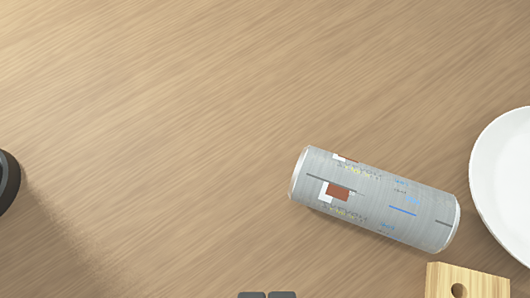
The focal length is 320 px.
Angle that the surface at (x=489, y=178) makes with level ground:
0 degrees
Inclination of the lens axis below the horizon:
68 degrees
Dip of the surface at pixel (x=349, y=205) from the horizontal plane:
45 degrees
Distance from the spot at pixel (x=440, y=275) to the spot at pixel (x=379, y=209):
0.073 m
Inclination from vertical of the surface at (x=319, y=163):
78 degrees
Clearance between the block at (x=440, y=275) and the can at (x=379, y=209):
0.007 m
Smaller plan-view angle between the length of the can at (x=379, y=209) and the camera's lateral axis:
22 degrees
